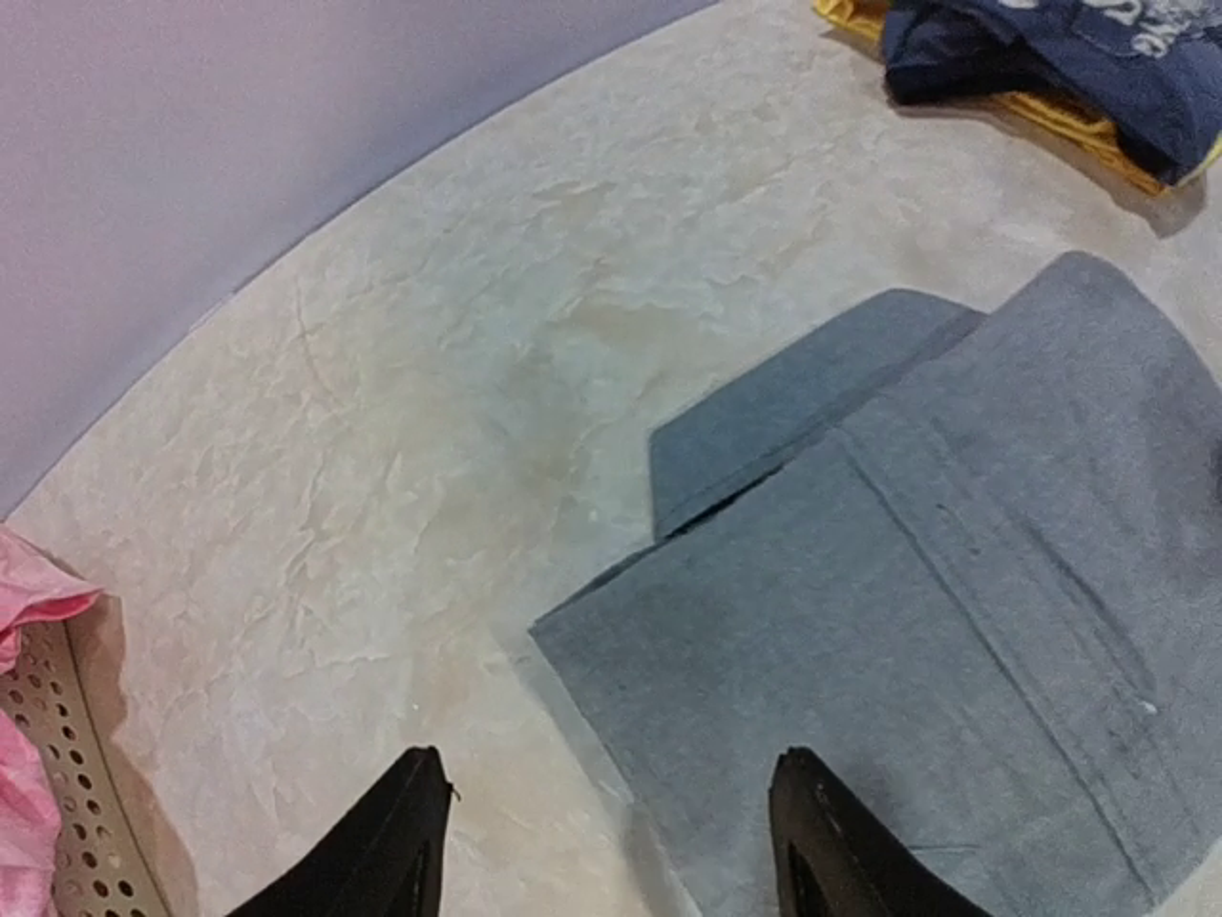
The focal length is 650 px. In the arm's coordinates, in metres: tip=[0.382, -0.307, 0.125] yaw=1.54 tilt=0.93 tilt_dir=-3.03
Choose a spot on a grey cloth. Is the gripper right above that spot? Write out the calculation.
Grey cloth: pixel (965, 600)
Spot straight below the gripper: (674, 773)
Error right in the image: about 0.091 m
Error up in the image: about 0.043 m
Image right, in the arm's axes = (cos(yaw), sin(yaw)) = (cos(1.54), sin(1.54)) = (0.031, 1.000)
Image up, in the arm's axes = (-sin(yaw), cos(yaw)) = (-1.000, 0.031)
Move = error right * image right + error up * image up = 0.091 * (0.031, 1.000) + 0.043 * (-1.000, 0.031) = (-0.040, 0.092) m
Target = tip + move = (0.382, -0.307) + (-0.040, 0.092) = (0.342, -0.215) m
Distance to move = sqrt((-0.040)^2 + 0.092^2) = 0.100 m
Lined up (within 0.02 m)? 0.100 >= 0.02, so no
